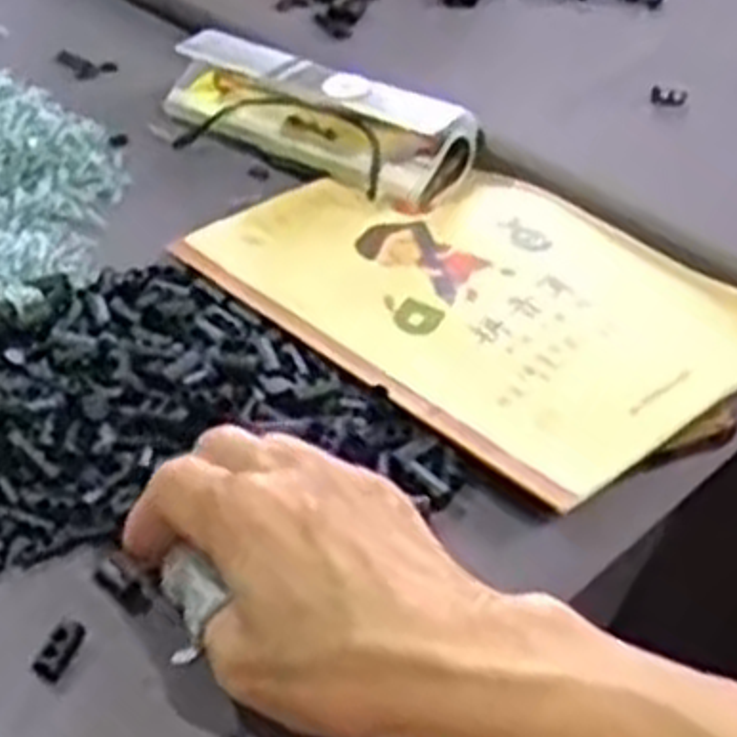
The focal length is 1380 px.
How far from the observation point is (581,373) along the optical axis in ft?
1.689

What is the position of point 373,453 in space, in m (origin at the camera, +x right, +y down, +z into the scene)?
(0.001, 0.029, 0.485)

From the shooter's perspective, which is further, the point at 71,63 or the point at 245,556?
the point at 71,63

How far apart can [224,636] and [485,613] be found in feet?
0.233

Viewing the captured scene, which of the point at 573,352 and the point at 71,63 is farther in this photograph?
the point at 71,63

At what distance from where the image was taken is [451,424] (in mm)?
492

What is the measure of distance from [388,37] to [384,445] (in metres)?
0.293

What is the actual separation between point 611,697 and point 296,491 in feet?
0.324

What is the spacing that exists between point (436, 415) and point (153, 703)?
5.74 inches

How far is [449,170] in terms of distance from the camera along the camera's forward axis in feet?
2.017

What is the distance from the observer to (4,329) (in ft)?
1.703

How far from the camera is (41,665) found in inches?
16.36

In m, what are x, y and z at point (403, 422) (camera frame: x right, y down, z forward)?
(0.012, 0.019, 0.495)

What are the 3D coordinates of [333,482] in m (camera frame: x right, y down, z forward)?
(-0.010, 0.032, 0.396)

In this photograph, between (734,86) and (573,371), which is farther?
(734,86)

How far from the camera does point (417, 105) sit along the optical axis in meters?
0.620

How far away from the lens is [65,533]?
0.455 metres

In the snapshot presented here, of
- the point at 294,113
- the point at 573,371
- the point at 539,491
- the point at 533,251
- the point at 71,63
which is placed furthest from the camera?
the point at 71,63

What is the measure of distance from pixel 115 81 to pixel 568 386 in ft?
1.054

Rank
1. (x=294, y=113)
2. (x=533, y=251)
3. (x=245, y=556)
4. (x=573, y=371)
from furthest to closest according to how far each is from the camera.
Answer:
(x=294, y=113) > (x=533, y=251) > (x=573, y=371) > (x=245, y=556)

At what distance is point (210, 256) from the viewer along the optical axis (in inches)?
22.39

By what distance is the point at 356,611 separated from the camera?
14.34 inches

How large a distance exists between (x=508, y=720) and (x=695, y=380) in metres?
0.194
